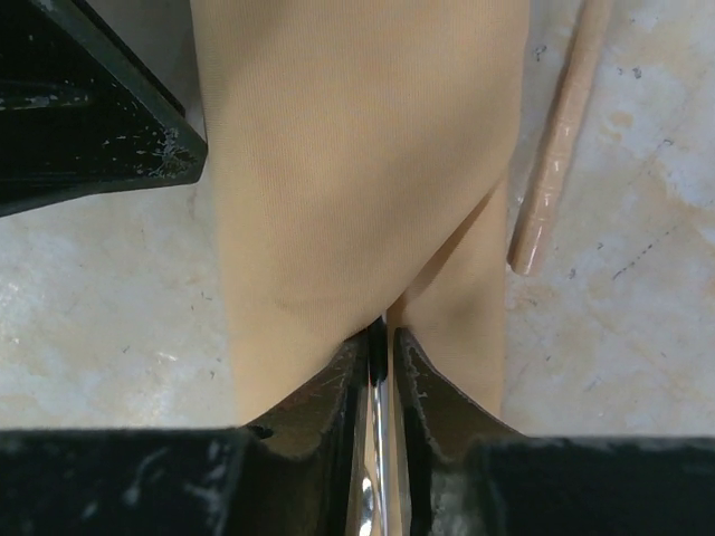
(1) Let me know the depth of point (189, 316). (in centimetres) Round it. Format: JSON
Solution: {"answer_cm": 17}
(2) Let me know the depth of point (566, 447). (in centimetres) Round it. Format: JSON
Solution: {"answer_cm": 3}
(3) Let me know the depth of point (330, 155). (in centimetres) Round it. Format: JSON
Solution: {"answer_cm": 12}
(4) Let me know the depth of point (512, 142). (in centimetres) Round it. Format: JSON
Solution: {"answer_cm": 12}
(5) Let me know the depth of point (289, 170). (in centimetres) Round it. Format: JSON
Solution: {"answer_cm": 12}
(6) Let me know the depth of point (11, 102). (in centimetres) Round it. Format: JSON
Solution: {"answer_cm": 9}
